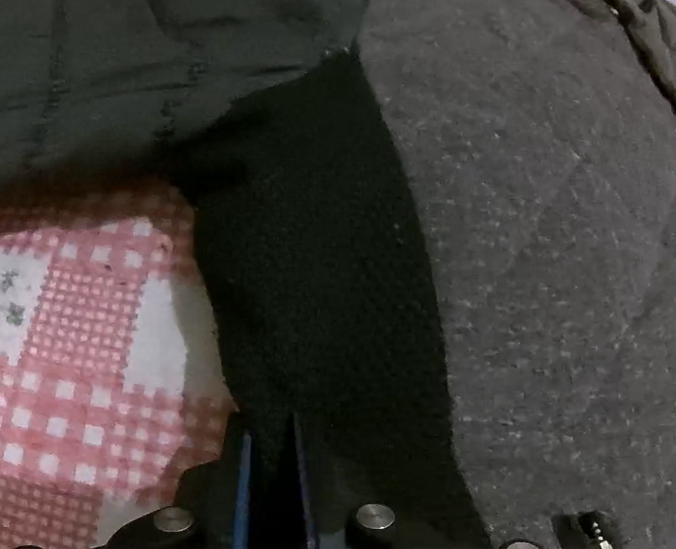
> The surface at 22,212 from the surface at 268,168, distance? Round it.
Around 9 cm.
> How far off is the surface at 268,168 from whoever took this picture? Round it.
Around 12 cm.
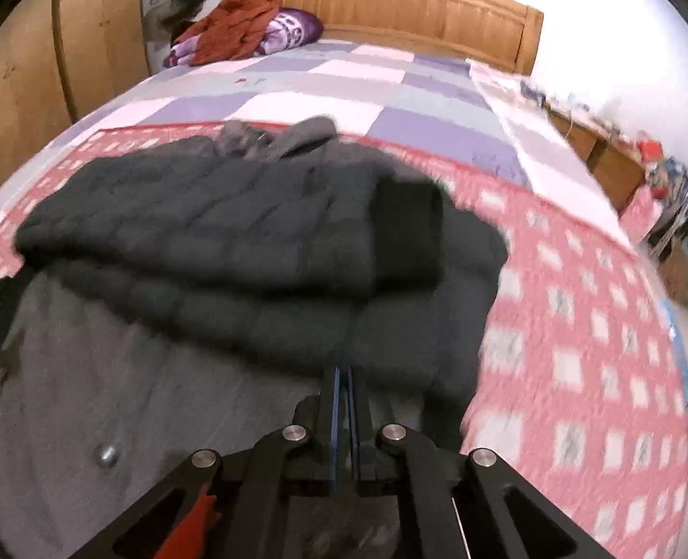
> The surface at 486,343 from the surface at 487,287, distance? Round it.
Around 7 cm.
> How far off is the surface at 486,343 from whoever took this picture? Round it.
Around 23 cm.
